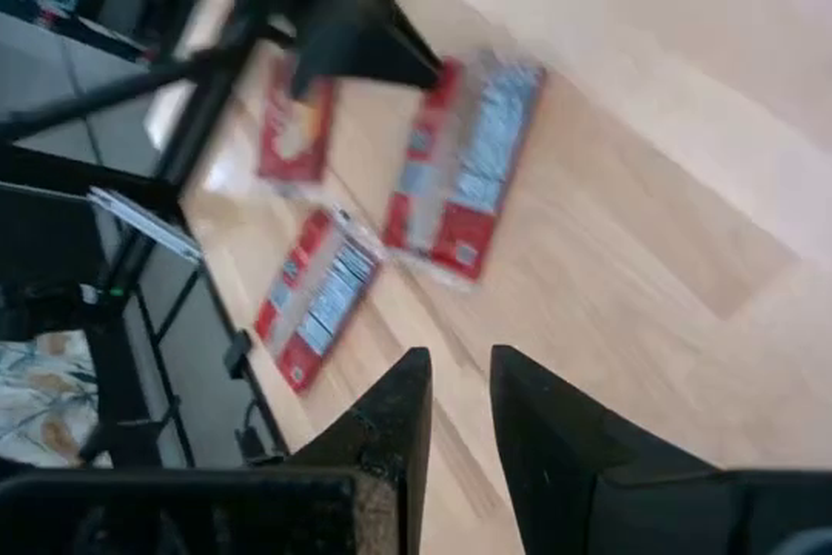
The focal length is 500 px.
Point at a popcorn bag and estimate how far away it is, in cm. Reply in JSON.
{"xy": [473, 117], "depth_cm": 38.8}
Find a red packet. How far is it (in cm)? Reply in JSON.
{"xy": [330, 270], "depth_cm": 46.3}
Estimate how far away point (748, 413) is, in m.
0.262
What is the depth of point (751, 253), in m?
0.266
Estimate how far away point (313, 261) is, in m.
0.479
